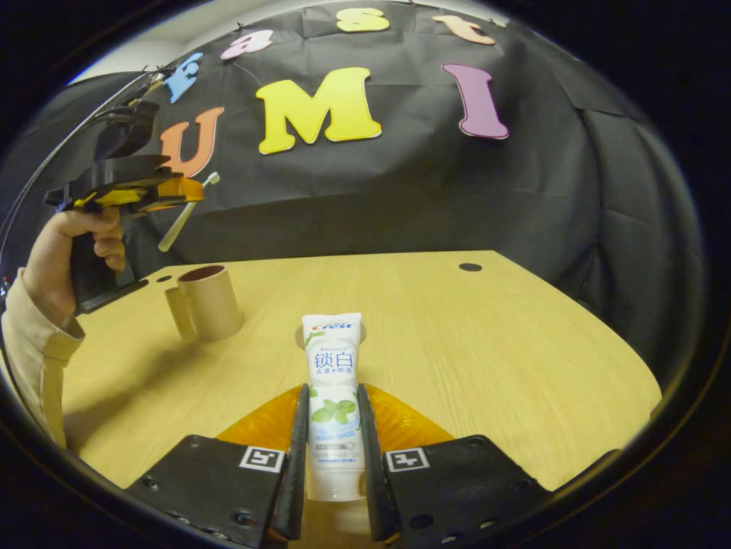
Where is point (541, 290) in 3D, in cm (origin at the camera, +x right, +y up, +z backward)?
(34.2, -3.0, -37.8)

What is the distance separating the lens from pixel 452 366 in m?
0.229

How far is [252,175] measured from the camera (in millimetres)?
568

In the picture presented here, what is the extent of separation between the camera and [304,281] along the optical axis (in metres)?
0.474

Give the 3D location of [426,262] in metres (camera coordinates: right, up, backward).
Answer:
(0.140, 0.031, -0.552)

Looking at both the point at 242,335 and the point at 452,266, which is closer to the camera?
the point at 242,335

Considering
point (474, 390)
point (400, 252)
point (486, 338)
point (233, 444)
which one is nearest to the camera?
point (233, 444)

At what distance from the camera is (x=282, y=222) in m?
0.609

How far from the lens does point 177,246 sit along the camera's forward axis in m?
0.648

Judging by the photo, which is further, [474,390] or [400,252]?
[400,252]

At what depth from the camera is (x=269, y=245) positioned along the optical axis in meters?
0.636

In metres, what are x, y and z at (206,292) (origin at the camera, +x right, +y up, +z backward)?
(-0.198, -0.025, -0.259)

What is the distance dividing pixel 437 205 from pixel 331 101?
17.18 inches

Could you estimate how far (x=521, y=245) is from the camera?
583 mm

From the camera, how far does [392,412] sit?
104mm

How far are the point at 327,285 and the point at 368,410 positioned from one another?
1.170ft

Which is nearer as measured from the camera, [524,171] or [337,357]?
[337,357]

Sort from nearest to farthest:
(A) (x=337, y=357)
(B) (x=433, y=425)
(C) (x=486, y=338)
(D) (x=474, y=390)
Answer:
(B) (x=433, y=425) → (A) (x=337, y=357) → (D) (x=474, y=390) → (C) (x=486, y=338)

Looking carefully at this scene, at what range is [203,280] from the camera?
25.5cm

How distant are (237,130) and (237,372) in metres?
0.727

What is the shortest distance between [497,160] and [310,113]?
0.514 metres

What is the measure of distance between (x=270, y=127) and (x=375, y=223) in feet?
1.428

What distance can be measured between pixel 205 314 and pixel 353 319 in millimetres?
222
